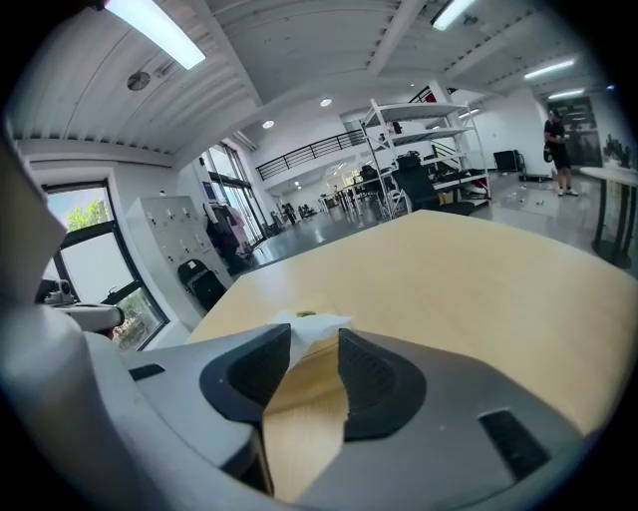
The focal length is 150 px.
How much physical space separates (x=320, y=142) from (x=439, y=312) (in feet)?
18.21

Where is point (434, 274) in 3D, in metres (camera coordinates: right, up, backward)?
(0.225, -0.038, -0.245)

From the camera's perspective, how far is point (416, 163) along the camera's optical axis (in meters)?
1.40

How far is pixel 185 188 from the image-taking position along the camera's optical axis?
2.11m

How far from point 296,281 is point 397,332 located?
0.33m

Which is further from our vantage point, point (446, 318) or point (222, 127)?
point (222, 127)

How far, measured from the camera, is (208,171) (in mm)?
3030

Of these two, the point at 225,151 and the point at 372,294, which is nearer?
the point at 372,294

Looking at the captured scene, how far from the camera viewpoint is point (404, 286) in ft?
0.84

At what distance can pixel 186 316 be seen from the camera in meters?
1.38

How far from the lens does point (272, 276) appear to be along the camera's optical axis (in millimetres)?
568

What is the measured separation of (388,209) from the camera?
2.23 metres

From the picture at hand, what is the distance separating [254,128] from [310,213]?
3563 millimetres

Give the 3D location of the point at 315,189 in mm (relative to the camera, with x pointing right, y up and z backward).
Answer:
(-42, 2131, -4612)

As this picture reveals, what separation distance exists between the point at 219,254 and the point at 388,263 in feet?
10.10

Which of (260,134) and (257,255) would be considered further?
(260,134)

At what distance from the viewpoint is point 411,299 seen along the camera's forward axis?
22.1 centimetres

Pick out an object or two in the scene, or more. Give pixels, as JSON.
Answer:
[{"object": "tissue", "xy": [307, 326]}]
